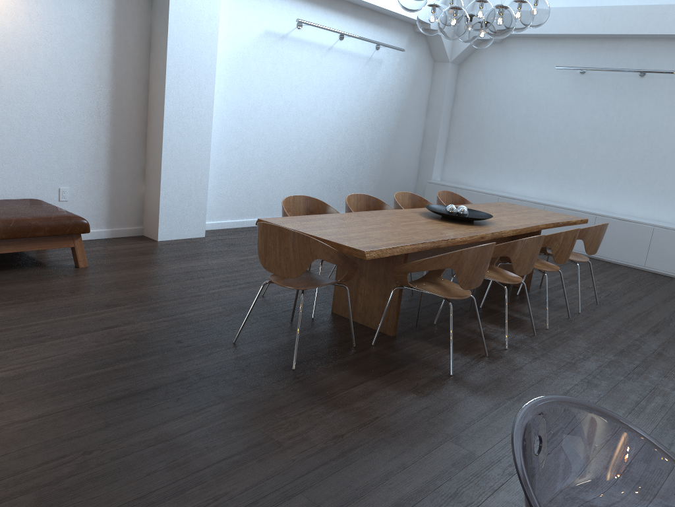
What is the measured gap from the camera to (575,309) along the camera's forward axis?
5502 mm

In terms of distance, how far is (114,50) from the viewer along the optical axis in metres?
5.65

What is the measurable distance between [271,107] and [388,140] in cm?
254

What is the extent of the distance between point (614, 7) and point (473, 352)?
6068mm

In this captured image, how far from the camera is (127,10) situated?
5.65 metres

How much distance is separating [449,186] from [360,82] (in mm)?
2311

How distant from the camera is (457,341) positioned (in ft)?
14.1

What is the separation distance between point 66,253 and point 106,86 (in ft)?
5.48

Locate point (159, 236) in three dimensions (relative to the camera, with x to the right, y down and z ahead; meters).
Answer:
(-1.88, -0.18, 6.18)

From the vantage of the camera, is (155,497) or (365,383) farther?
(365,383)

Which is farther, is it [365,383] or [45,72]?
[45,72]

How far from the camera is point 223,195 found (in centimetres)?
705

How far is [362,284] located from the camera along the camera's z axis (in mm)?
4377

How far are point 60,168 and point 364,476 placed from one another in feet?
14.5

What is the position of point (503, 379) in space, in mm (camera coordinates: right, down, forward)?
(1065, 803, 3740)

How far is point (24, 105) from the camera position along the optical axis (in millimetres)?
5167

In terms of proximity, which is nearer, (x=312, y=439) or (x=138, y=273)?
(x=312, y=439)

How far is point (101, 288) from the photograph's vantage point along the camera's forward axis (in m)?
4.52

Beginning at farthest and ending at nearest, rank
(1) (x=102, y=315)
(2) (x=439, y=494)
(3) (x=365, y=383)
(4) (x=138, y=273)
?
(4) (x=138, y=273) → (1) (x=102, y=315) → (3) (x=365, y=383) → (2) (x=439, y=494)

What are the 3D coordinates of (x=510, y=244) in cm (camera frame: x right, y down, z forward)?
(124, -6, 418)

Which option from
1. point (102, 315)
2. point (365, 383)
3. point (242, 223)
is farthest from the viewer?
point (242, 223)

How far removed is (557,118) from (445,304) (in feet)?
16.1

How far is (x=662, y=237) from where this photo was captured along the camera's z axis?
7.55 meters
